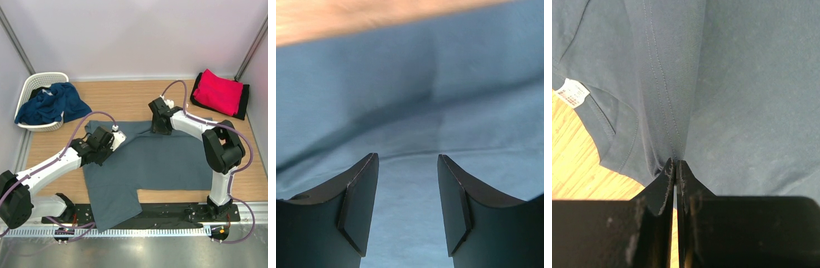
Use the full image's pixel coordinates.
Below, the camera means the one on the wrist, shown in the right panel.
**I'm about to grab the collar tag at column 572, row 92. How wide is it (inches)?**
1.1

**At what distance from the camera does the collar tag at column 572, row 92 appear (inches)?**
9.1

